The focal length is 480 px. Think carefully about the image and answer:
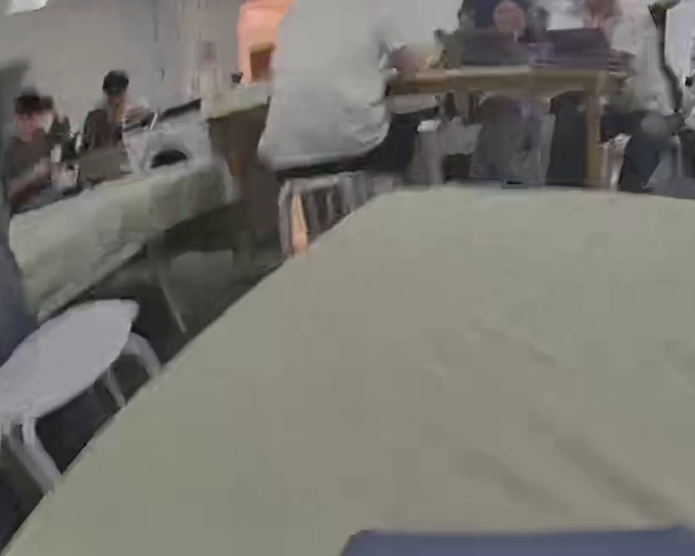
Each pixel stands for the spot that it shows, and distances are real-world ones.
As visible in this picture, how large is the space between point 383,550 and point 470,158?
2234 millimetres

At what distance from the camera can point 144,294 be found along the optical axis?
2025mm

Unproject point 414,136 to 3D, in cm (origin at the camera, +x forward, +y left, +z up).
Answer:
(189.9, -24.0, 57.0)

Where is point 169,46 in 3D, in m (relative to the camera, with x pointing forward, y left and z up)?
(6.627, 2.785, 3.453)

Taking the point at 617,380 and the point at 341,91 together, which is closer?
the point at 617,380

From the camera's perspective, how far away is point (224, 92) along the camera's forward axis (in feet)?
7.063

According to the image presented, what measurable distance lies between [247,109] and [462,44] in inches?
36.37

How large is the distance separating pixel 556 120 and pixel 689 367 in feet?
6.766

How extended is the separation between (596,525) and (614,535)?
0.017 meters

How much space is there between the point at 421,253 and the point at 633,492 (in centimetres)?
52.3

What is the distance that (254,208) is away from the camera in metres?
1.921

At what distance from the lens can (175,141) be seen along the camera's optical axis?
230.0 cm

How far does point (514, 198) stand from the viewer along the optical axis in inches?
37.75

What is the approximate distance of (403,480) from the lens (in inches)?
12.82

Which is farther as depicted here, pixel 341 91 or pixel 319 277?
pixel 341 91

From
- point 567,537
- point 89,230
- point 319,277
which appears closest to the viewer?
point 567,537

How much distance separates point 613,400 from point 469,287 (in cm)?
27.6

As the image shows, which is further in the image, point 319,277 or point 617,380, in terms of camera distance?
point 319,277

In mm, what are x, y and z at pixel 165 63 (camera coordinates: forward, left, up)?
(6761, 2857, 3244)

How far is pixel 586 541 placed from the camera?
0.223m

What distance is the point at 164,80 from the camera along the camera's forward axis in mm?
6862

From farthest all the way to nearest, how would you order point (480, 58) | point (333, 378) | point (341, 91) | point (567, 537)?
1. point (480, 58)
2. point (341, 91)
3. point (333, 378)
4. point (567, 537)

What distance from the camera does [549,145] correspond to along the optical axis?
2195 millimetres
